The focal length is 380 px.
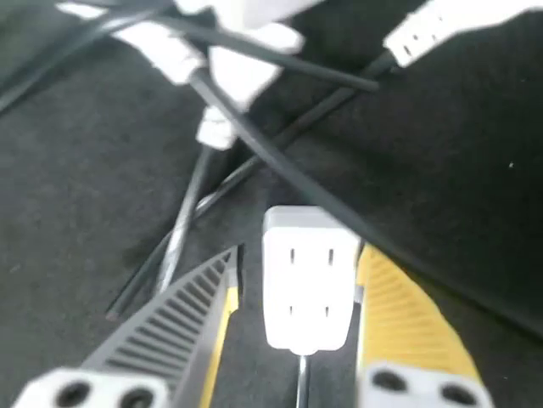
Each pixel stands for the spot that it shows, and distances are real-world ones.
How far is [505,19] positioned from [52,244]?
0.164m

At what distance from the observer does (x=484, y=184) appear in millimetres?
127

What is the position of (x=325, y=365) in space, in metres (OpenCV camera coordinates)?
(0.026, 0.067, 0.158)

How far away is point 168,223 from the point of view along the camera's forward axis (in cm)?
13.8

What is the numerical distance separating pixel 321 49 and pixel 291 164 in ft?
0.117

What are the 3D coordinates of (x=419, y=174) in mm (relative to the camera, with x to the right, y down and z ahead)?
(51, -8, 127)

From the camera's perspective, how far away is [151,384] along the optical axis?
0.071 meters

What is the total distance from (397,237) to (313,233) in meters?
0.038

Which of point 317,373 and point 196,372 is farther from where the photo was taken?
point 317,373

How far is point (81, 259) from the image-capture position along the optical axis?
0.477 feet

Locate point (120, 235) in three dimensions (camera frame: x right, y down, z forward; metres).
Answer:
(-0.052, 0.013, 0.141)

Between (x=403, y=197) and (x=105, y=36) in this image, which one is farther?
(x=403, y=197)

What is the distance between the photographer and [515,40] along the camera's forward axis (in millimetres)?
110

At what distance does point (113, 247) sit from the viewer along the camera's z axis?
14.3cm

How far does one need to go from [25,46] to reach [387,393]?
0.438ft

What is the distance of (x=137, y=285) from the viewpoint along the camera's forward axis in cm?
14.6

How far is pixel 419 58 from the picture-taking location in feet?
0.372

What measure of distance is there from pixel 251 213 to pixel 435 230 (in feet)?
0.209

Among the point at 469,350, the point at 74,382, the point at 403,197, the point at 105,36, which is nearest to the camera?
the point at 74,382

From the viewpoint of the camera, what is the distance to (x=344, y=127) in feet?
0.400

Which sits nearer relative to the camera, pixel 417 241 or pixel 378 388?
pixel 378 388

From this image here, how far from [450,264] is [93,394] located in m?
0.120

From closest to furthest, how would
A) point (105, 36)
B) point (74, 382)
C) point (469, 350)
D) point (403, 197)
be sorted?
1. point (74, 382)
2. point (105, 36)
3. point (403, 197)
4. point (469, 350)
